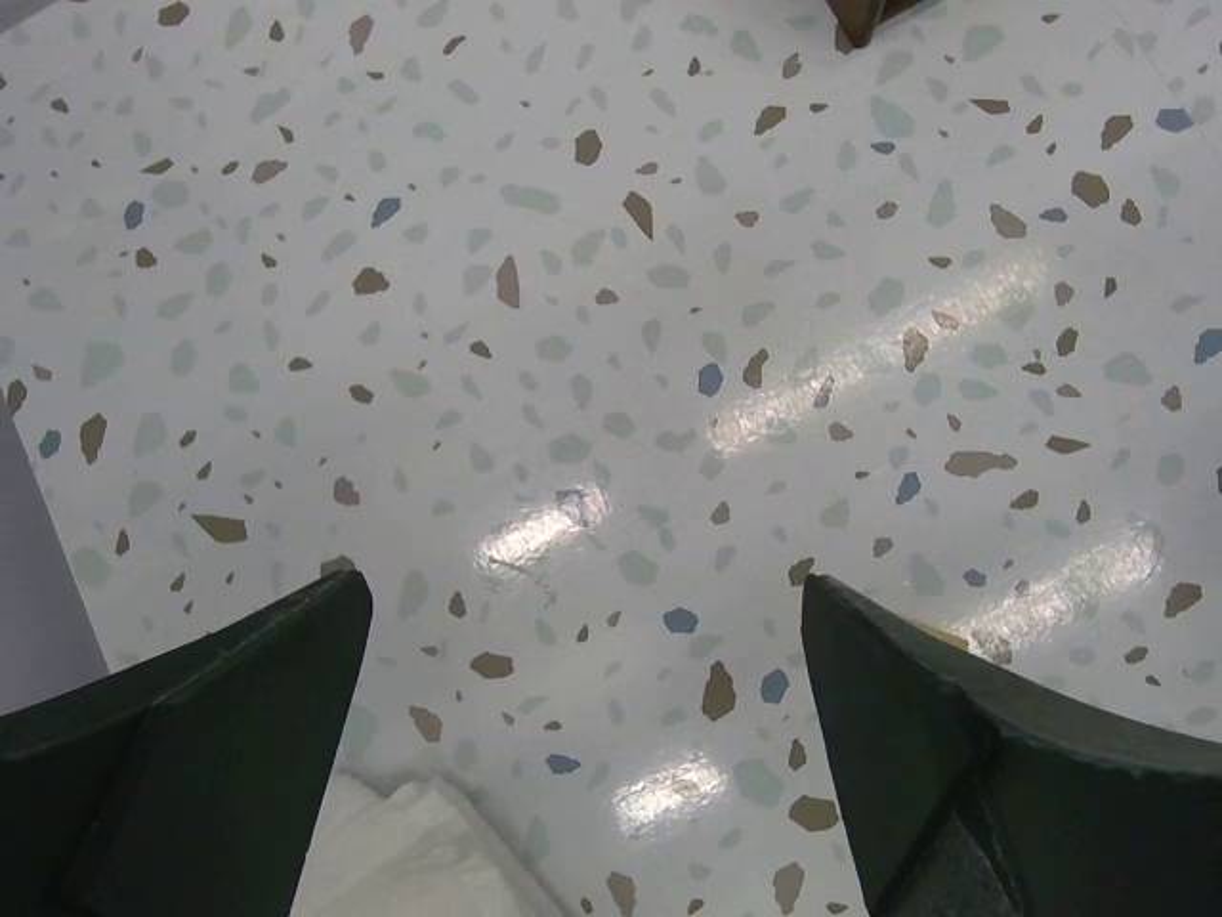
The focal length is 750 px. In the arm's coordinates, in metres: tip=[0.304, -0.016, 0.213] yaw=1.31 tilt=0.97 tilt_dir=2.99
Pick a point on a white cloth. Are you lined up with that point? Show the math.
White cloth: pixel (409, 854)
Spot straight below the gripper: (665, 568)
Offset right in the image: about -0.111 m
Offset up in the image: about -0.127 m
Image right, in the arm's axes = (cos(yaw), sin(yaw)) = (cos(1.31), sin(1.31)) = (0.258, 0.966)
Image up, in the arm's axes = (-sin(yaw), cos(yaw)) = (-0.966, 0.258)
Move = offset right * image right + offset up * image up = -0.111 * (0.258, 0.966) + (-0.127) * (-0.966, 0.258) = (0.094, -0.140) m
New position = tip + move = (0.304, -0.016) + (0.094, -0.140) = (0.398, -0.156) m
Distance to move = sqrt(0.094^2 + (-0.140)^2) = 0.169 m
Lined up (within 0.02 m)? 0.169 >= 0.02, so no
